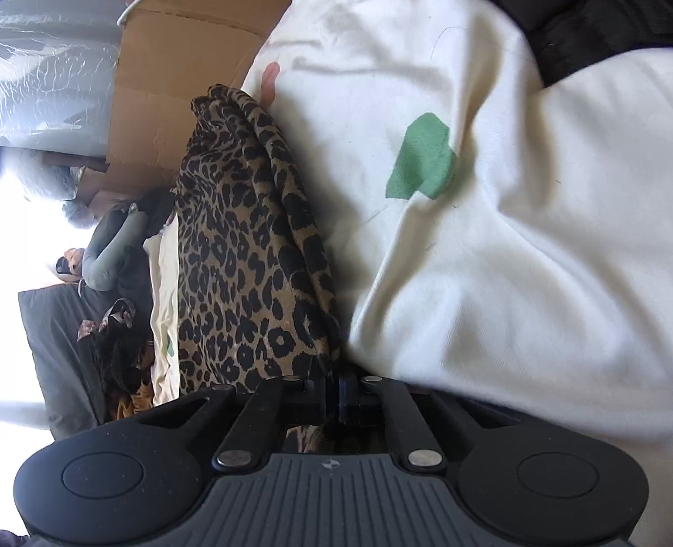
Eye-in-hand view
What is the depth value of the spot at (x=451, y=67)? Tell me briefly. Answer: Looks like 10.4 centimetres.
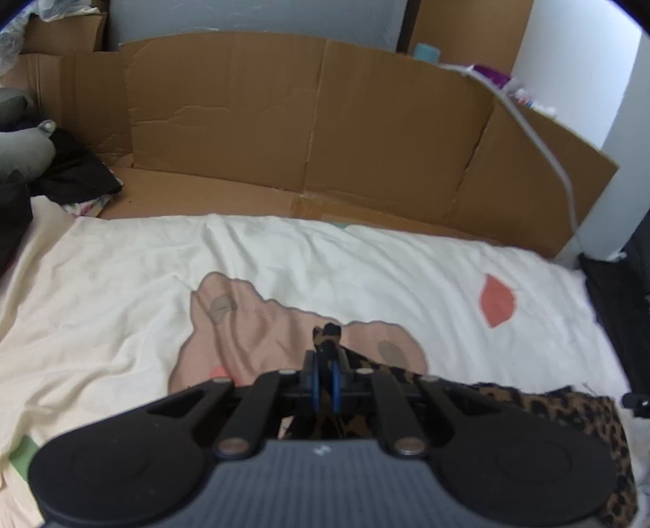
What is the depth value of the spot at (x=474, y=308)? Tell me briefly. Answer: Looks like 28.5 centimetres.
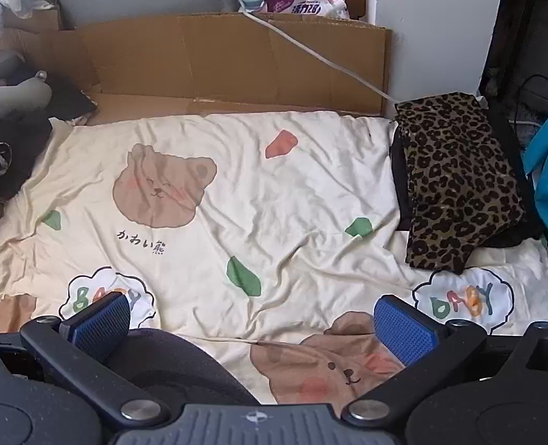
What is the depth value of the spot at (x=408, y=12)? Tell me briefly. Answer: Looks like 61.0 centimetres.
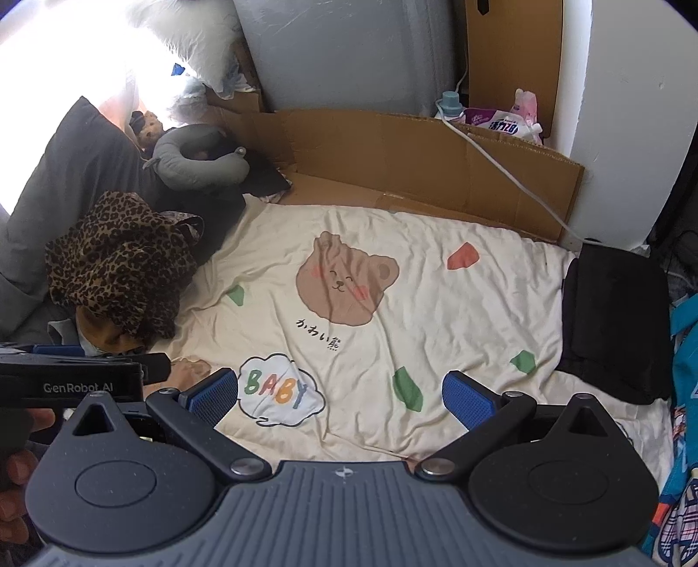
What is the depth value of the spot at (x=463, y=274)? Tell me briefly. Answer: Looks like 59.3 centimetres.
